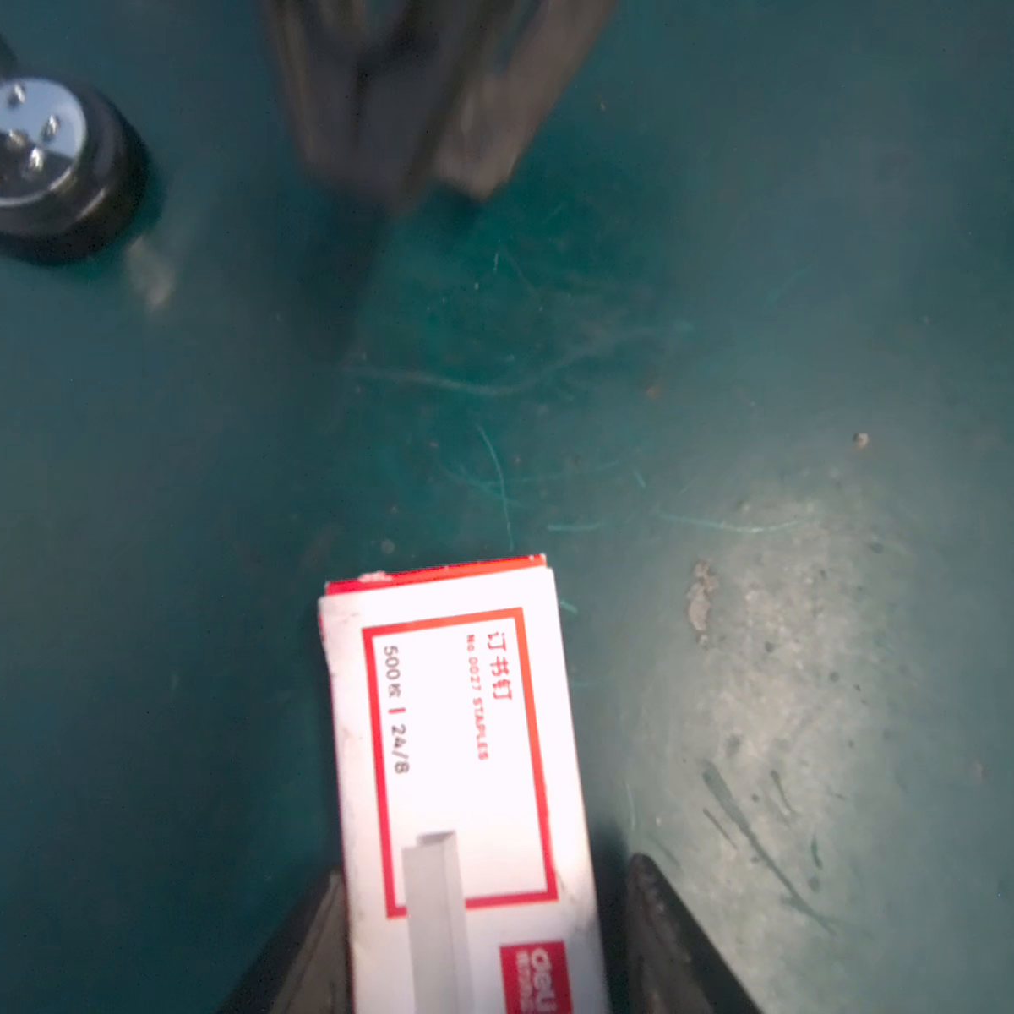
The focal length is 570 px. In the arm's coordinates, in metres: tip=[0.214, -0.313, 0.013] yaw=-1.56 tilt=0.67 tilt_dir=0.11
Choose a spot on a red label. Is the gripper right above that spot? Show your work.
Red label: at (536, 979)
Spot straight below the gripper: (479, 875)
Error right in the image ≈ 0.010 m
Error up in the image ≈ -0.011 m
Image right, in the arm's axes = (cos(yaw), sin(yaw)) = (cos(-1.56), sin(-1.56)) = (0.011, -1.000)
Image up, in the arm's axes = (-sin(yaw), cos(yaw)) = (1.000, 0.011)
Move = error right × image right + error up × image up = 0.010 × (0.011, -1.000) + (-0.011) × (1.000, 0.011) = (-0.011, -0.010) m
New position = tip + move = (0.214, -0.313) + (-0.011, -0.010) = (0.203, -0.323) m
Distance to move = √((-0.011)² + (-0.010)²) = 0.015 m
Lined up (within 0.02 m)? 0.015 < 0.02, so yes
